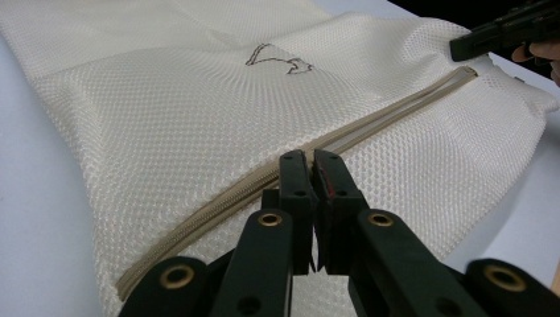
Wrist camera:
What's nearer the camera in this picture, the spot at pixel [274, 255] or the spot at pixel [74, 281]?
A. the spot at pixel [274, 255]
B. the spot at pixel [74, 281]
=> A.
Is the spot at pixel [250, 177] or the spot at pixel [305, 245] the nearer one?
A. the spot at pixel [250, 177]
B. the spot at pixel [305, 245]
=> B.
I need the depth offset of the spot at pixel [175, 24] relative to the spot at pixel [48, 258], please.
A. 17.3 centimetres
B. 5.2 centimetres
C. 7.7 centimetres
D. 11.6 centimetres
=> A.
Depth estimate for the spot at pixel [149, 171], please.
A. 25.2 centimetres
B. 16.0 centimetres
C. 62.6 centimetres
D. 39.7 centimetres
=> B.
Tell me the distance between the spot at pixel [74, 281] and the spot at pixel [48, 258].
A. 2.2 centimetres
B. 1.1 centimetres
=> A.
